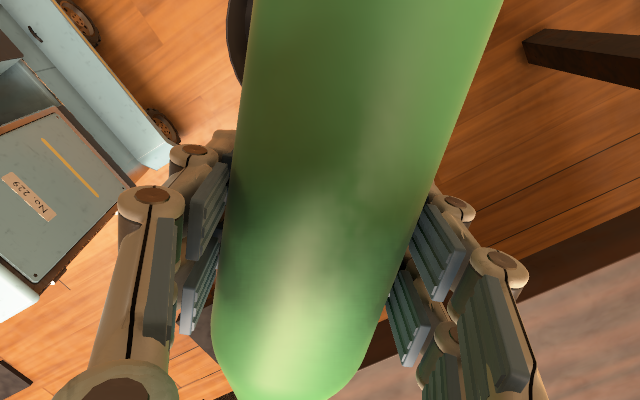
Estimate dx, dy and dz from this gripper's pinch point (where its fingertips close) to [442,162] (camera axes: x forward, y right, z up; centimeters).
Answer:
(93.1, 34.9, 11.5)

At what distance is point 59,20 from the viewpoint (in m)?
0.76

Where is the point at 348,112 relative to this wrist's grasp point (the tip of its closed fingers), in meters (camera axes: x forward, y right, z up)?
(-0.060, 0.009, 0.029)

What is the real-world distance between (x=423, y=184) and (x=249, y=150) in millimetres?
50

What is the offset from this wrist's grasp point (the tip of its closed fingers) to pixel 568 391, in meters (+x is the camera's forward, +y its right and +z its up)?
(0.257, 0.267, -0.195)

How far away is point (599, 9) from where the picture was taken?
35.99 inches

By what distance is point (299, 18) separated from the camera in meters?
0.09

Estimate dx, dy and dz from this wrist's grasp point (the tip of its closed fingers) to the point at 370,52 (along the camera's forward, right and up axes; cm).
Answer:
(-6.6, 1.3, 4.1)

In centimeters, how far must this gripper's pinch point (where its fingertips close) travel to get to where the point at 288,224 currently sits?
4.5

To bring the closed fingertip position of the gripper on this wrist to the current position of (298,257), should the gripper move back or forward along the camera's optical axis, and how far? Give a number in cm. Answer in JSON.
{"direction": "back", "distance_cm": 4.1}

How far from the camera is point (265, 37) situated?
0.09m

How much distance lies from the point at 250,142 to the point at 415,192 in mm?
48

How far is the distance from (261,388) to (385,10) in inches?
4.81

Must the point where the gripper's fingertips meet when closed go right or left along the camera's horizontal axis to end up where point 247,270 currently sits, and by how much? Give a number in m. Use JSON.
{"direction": "left", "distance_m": 0.020}

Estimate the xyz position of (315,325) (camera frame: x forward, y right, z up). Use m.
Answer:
(0.118, -0.001, -0.039)

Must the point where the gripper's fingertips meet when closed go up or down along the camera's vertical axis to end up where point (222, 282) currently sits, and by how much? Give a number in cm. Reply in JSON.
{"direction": "down", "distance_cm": 2.0}

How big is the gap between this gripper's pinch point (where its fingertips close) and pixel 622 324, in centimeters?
37.9

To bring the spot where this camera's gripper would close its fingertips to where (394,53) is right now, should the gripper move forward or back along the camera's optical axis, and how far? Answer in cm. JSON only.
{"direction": "back", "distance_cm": 6.6}

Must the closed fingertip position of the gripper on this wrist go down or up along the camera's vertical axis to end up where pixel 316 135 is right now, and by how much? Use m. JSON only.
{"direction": "up", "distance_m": 0.024}

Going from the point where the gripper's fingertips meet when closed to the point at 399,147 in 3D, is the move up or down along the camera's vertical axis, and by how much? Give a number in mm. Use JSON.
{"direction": "up", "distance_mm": 22}
